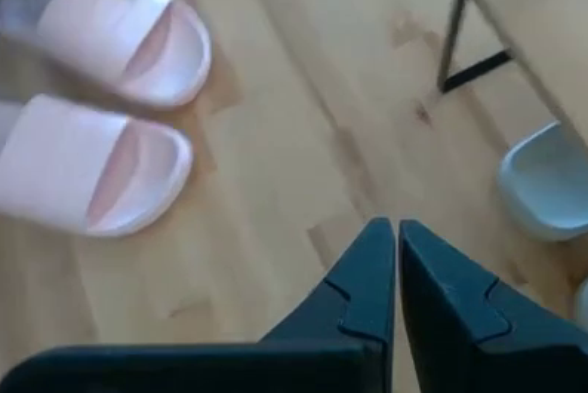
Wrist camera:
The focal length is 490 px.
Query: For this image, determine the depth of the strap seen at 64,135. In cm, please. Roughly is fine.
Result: 36
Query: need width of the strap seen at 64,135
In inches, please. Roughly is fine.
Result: 3
